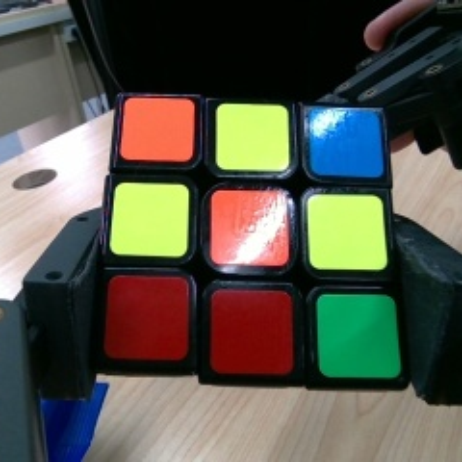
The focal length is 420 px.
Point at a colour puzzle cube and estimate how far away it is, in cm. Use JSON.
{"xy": [253, 301], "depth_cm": 8.0}
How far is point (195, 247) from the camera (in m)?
0.083
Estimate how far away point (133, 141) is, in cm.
8.7
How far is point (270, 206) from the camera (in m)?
0.085
